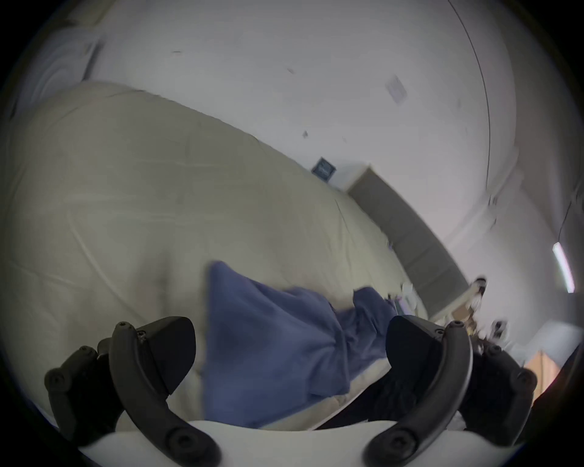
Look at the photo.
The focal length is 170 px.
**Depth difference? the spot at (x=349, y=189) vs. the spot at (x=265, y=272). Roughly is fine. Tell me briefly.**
Looks like 1132 mm.

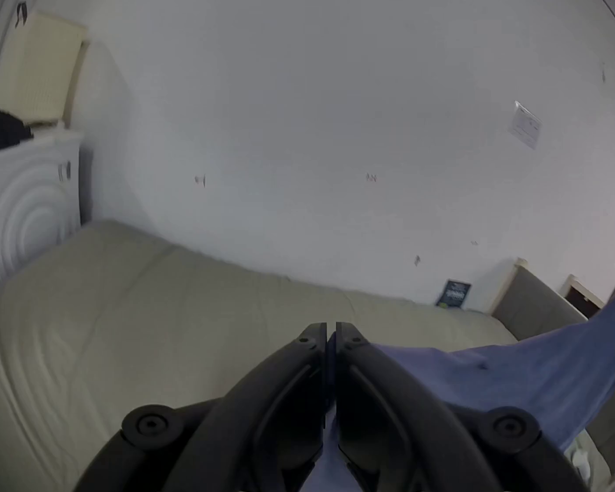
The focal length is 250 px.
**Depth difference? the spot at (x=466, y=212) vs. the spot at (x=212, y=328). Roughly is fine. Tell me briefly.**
Looks like 280 mm.

